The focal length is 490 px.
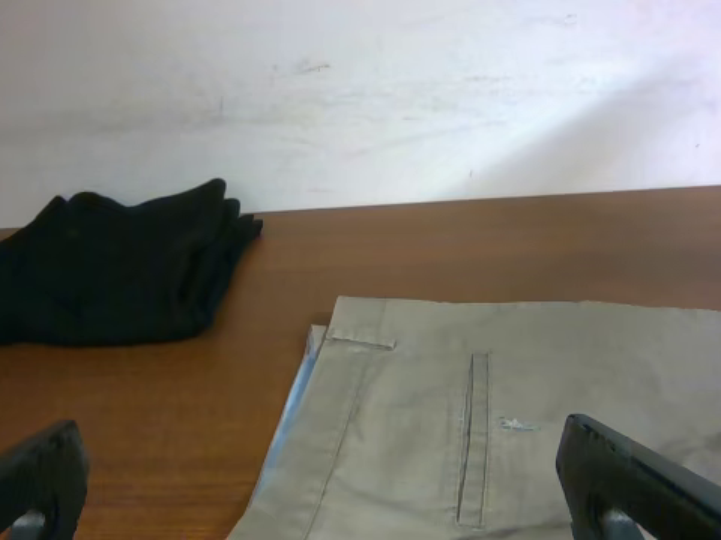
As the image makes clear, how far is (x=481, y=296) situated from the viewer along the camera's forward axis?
0.442 meters

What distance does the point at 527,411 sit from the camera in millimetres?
324

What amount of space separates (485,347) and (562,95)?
0.347m

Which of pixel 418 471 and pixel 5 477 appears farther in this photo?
pixel 418 471

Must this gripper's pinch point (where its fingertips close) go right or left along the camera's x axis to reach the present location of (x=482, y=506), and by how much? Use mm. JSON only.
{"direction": "right", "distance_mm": 73}

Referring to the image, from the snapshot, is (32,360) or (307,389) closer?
(307,389)

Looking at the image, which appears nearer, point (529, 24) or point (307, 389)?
point (307, 389)

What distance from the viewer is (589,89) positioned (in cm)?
56.7

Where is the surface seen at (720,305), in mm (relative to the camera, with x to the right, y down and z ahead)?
(294, 29, 417)

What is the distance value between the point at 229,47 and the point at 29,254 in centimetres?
30.9

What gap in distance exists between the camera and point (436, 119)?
57.8 centimetres

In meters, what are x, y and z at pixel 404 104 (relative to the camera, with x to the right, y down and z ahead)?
(0.050, -0.192, 0.568)

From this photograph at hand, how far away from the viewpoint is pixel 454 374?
1.169ft

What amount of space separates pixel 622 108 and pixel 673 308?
0.277 meters

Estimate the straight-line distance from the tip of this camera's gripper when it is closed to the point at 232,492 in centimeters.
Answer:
21.7

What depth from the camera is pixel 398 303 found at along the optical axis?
433mm

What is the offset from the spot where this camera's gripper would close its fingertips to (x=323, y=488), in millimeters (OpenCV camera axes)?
(-14, 91, 183)

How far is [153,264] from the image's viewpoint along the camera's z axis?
1.459 ft

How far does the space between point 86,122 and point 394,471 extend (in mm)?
540

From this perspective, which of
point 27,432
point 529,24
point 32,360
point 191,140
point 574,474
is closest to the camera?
point 574,474

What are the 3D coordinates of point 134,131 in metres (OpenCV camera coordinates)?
(-0.276, -0.169, 0.575)

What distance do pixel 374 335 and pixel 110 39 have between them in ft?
1.453

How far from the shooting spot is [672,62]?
55.6 centimetres

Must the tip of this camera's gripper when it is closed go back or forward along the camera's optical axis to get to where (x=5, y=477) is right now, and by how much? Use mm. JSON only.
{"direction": "back", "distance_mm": 27}

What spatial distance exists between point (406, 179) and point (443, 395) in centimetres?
34.0

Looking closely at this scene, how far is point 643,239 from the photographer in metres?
0.518

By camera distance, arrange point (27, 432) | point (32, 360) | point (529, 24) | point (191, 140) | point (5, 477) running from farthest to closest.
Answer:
point (191, 140) → point (529, 24) → point (32, 360) → point (27, 432) → point (5, 477)
